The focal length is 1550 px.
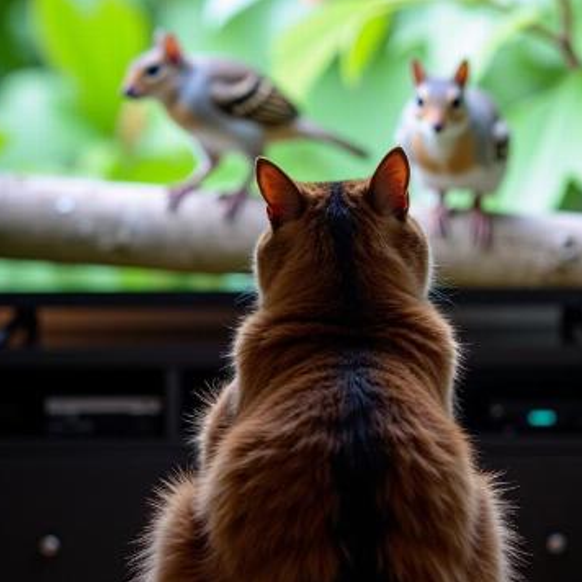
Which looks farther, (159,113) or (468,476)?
(159,113)

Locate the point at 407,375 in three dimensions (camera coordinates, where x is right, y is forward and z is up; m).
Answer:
(0.10, 1.33, -0.07)

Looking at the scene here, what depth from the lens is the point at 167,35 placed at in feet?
10.9

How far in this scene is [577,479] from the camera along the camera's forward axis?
10.5 ft

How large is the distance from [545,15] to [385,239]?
2.04 meters

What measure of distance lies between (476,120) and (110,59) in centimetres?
81

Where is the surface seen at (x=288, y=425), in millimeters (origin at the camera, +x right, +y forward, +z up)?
(-2, 1234, -108)

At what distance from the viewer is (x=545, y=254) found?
11.0ft

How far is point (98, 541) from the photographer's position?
3.23 metres

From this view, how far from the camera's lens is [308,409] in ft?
4.06

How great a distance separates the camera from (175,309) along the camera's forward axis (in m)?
3.68

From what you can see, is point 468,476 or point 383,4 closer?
point 468,476

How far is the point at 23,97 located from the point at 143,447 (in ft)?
2.68

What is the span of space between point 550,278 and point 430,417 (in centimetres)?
213

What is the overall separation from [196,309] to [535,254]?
837 mm

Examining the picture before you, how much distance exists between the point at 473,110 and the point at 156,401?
90 centimetres

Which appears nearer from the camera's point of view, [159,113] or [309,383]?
[309,383]

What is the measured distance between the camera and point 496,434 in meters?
3.22

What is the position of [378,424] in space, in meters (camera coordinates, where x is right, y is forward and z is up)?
(0.07, 1.20, -0.10)

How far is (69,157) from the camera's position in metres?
3.39

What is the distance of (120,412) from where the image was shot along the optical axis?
10.7 ft
